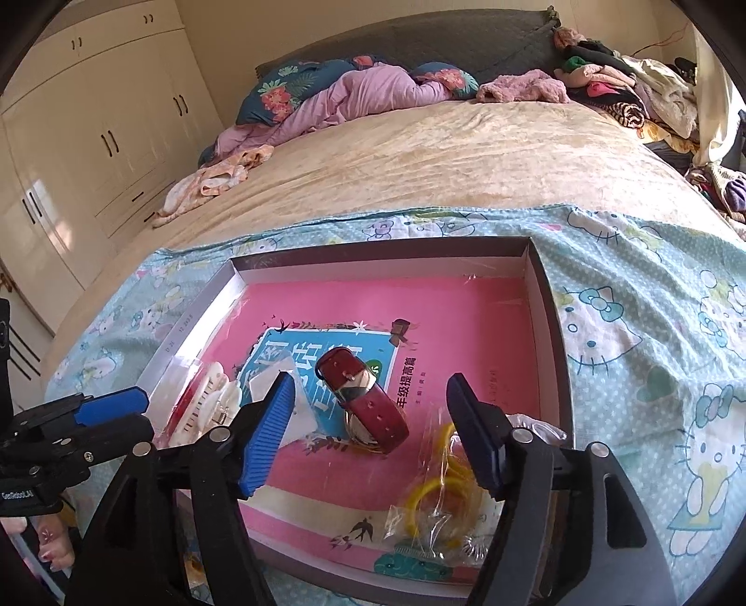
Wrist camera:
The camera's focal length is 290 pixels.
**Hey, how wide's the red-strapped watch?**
Approx. 0.6 in

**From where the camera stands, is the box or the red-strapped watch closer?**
The red-strapped watch

